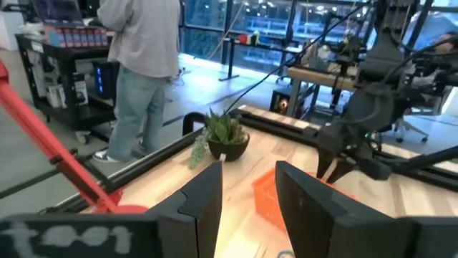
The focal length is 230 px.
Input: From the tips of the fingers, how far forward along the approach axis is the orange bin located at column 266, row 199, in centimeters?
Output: Approx. 22.5 centimeters.
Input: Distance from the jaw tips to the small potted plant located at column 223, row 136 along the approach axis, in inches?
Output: Roughly 14.7 inches.
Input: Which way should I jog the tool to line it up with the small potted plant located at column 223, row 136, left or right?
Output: From what I can see, left.
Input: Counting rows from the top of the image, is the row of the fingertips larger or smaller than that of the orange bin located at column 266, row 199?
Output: The row number is smaller for the fingertips.
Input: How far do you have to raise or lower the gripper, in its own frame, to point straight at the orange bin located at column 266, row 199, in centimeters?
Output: In the gripper's own frame, the vertical correction needed to align with the orange bin located at column 266, row 199 is 18.1 centimeters down.
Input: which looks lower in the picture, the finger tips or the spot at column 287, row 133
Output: In the picture, the finger tips appear lower than the spot at column 287, row 133.
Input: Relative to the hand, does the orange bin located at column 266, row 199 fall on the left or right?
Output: I'd say right.
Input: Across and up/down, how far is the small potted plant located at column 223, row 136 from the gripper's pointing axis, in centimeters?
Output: Move the gripper 2.7 centimeters to the left and 12.8 centimeters down.
